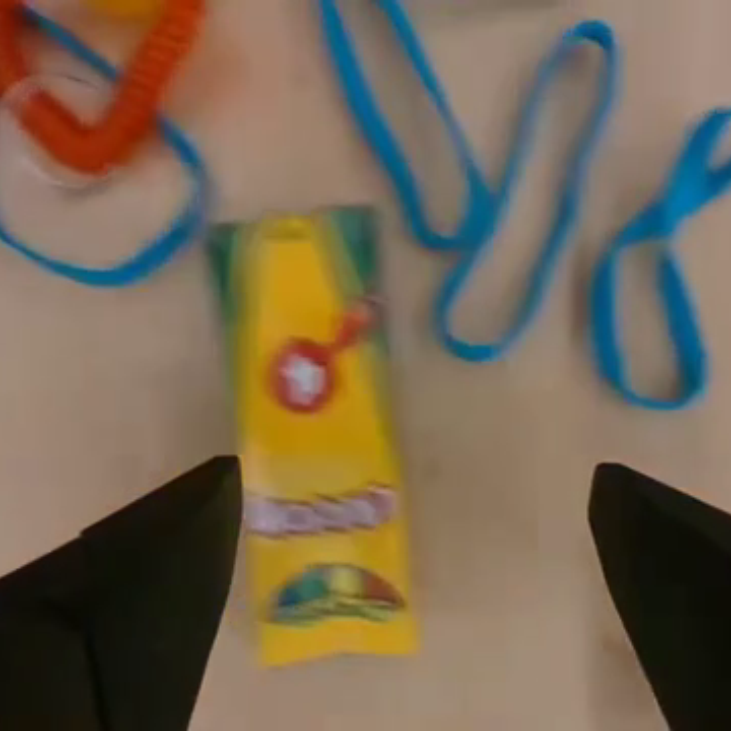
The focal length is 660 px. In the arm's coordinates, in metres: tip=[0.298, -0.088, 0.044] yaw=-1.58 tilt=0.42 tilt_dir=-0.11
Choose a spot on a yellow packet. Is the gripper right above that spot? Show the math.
Yellow packet: at (311, 457)
Going straight down, the gripper lands at: (399, 477)
Offset right in the picture ≈ -0.016 m
Offset up in the picture ≈ 0.004 m
Picture right, in the arm's axes = (cos(yaw), sin(yaw)) = (cos(-1.58), sin(-1.58)) = (-0.009, -1.000)
Picture up, in the arm's axes = (-sin(yaw), cos(yaw)) = (1.000, -0.009)
Move = offset right × picture right + offset up × picture up = -0.016 × (-0.009, -1.000) + 0.004 × (1.000, -0.009) = (0.004, 0.016) m
New position = tip + move = (0.298, -0.088) + (0.004, 0.016) = (0.302, -0.072) m
Distance to move = √(0.004² + 0.016²) = 0.016 m
Lined up (within 0.02 m)? 0.016 < 0.02, so yes
